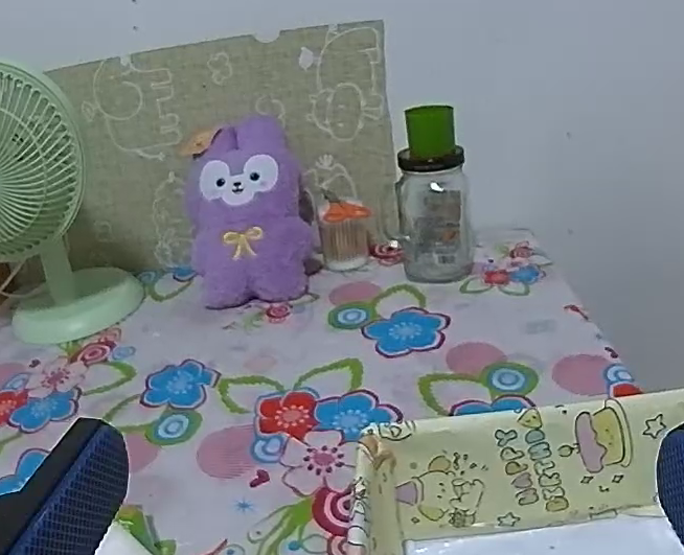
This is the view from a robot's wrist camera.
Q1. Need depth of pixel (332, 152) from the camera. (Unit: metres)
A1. 0.790 metres.

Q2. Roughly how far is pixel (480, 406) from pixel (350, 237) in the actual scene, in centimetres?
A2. 30.9 centimetres.

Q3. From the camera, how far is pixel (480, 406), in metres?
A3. 0.495 metres.

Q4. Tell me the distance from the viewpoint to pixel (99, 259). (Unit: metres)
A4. 0.844 metres.

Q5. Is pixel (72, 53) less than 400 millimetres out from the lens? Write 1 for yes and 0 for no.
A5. 0

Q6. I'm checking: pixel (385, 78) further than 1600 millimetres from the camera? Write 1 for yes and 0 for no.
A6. 0

